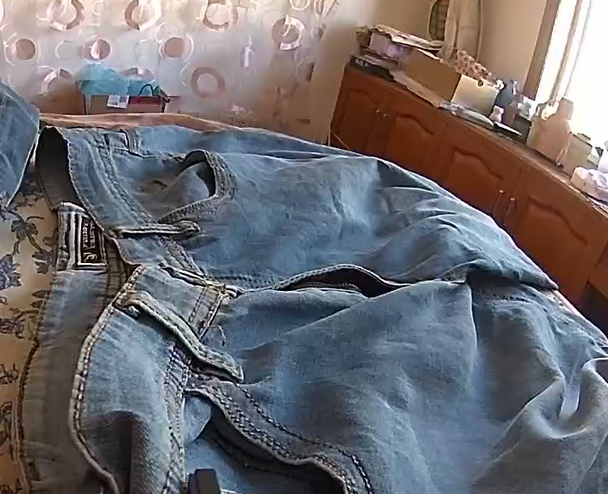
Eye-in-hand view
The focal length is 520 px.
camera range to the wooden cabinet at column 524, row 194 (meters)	1.57
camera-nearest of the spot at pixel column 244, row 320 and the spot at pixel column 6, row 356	spot at pixel column 6, row 356
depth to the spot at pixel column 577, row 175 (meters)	1.48
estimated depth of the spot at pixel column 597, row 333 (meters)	0.43
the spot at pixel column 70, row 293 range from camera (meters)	0.23
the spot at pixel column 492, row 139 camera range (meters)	1.70
